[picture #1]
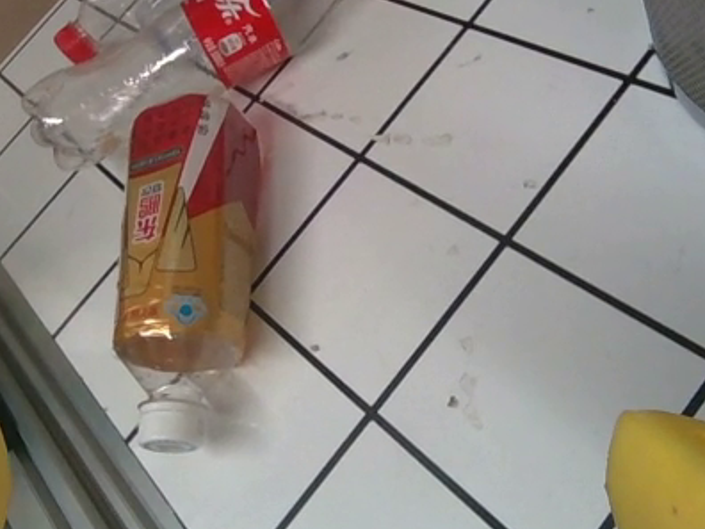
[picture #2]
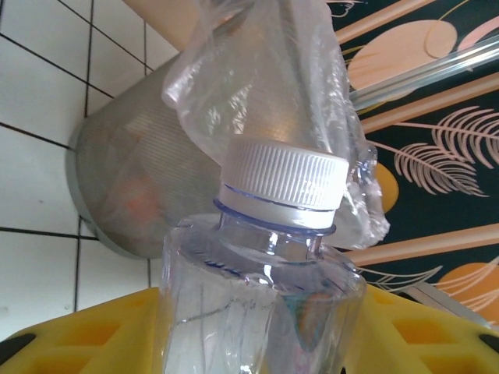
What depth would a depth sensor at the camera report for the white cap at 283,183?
7.1 cm

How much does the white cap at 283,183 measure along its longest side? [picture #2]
3.1 cm

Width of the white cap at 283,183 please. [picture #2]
1.9 cm

